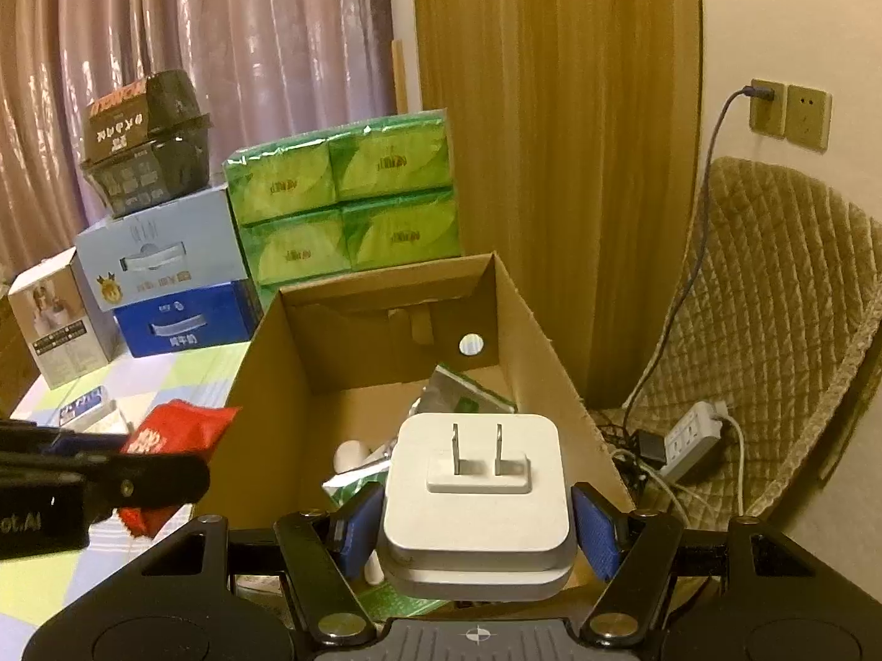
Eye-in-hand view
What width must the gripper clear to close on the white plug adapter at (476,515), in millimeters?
50
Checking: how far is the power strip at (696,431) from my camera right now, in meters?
0.663
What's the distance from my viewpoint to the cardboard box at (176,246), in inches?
19.0
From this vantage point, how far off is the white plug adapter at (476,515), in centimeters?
11.9
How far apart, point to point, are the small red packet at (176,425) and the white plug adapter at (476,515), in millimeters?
121
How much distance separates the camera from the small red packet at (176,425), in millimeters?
152
